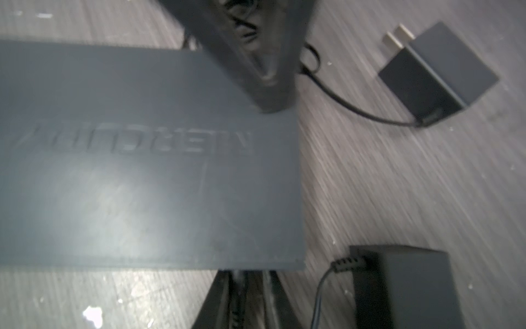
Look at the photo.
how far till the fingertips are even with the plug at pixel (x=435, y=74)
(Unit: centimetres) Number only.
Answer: 5.5
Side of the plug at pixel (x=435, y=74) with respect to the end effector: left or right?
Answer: right
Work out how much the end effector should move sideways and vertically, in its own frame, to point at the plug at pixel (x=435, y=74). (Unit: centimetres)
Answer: right: 10.9, then up: 8.4
